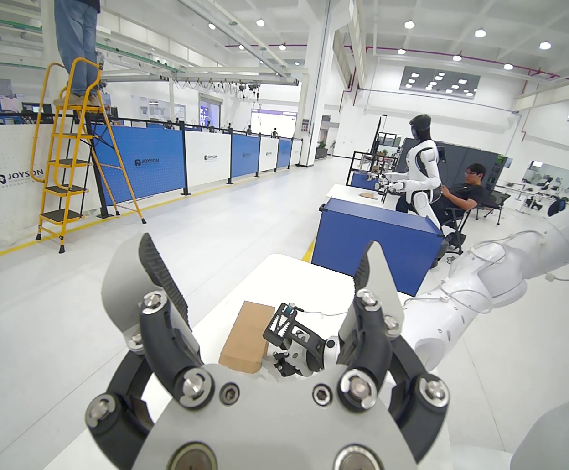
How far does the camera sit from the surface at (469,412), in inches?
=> 41.2in
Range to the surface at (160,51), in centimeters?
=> 551.2cm
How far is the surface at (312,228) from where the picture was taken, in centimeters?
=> 315.5cm
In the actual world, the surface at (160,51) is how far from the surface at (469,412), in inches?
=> 334.1in
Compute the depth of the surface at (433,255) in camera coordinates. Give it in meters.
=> 1.131m
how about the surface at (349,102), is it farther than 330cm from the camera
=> yes
